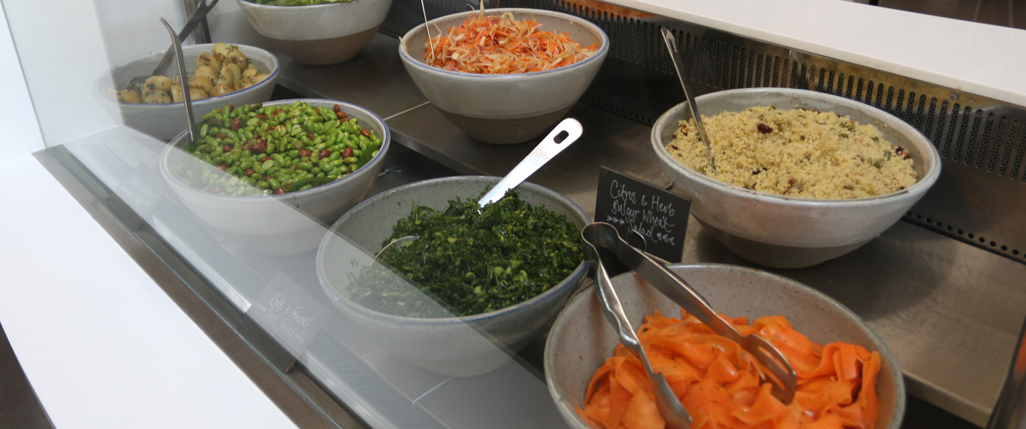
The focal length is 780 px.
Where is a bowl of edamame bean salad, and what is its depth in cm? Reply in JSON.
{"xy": [277, 169], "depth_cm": 101.6}
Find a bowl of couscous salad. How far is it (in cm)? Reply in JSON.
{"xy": [793, 172], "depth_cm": 86.3}
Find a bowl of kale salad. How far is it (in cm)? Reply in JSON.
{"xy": [455, 270], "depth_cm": 80.9}
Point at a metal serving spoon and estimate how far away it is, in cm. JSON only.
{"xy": [518, 171], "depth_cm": 95.8}
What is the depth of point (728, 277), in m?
0.799
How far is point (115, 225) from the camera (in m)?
1.274
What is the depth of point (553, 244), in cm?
85.0
